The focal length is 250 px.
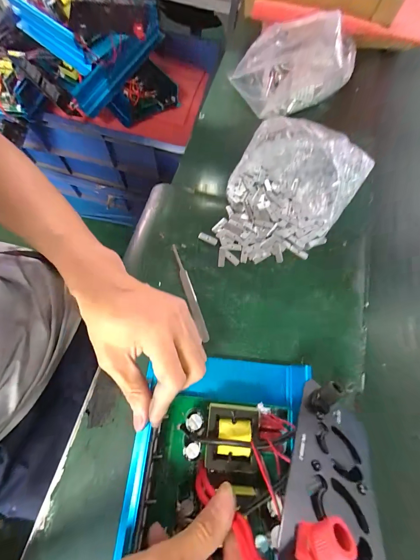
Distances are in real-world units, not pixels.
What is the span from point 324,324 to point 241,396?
127 millimetres

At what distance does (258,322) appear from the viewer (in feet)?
0.946

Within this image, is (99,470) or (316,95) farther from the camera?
(316,95)

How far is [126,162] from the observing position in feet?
2.086

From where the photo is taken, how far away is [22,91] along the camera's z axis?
0.506 meters

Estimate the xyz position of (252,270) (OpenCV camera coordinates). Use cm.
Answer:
(5.4, -1.2, 31.1)

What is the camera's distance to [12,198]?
24.5cm

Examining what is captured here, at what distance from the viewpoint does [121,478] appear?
233 millimetres

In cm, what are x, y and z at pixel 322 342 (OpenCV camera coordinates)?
(12.7, 7.0, 28.0)

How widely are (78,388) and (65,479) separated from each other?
0.460ft

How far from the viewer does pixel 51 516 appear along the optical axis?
0.220 metres

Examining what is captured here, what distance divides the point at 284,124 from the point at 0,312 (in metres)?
0.470

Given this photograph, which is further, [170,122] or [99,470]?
[170,122]

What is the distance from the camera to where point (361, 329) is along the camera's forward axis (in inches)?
11.45

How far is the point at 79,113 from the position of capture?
0.538 metres

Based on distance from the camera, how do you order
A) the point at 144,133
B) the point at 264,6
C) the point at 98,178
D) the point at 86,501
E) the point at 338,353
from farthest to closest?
the point at 98,178
the point at 144,133
the point at 264,6
the point at 338,353
the point at 86,501

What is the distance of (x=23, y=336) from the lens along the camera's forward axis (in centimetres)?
33.6

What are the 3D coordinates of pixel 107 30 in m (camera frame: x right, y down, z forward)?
(-0.188, -0.456, 0.454)

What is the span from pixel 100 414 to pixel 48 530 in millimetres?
95

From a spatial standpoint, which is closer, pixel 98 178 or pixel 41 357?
pixel 41 357

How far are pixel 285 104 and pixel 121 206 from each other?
0.645 m

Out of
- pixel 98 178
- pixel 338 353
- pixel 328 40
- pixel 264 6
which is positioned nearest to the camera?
pixel 338 353

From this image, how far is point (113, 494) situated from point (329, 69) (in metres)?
0.547
